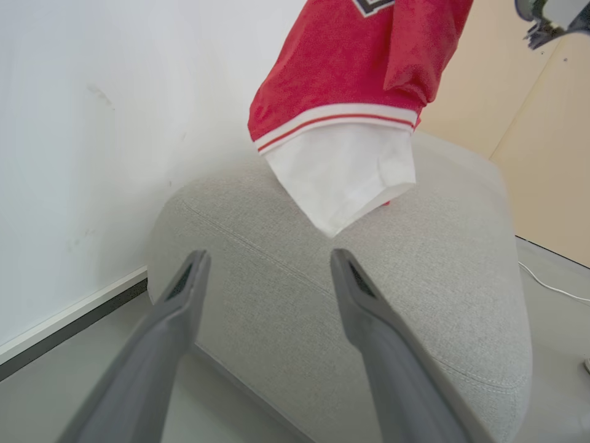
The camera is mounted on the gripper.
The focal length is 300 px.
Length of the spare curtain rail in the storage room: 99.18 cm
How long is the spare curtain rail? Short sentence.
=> The spare curtain rail is 99.18 cm long.
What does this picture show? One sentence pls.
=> Two gripper fingers point toward a rounded grey upholstered piece of furniture beside a white wall, with red and white cloth at the top of the view.
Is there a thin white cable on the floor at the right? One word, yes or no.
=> Yes
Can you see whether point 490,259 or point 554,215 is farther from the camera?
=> point 554,215
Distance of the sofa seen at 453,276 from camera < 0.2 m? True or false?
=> false
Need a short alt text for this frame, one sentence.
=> Wrist-camera view of red and white fabric hanging over a grey upholstered seat.
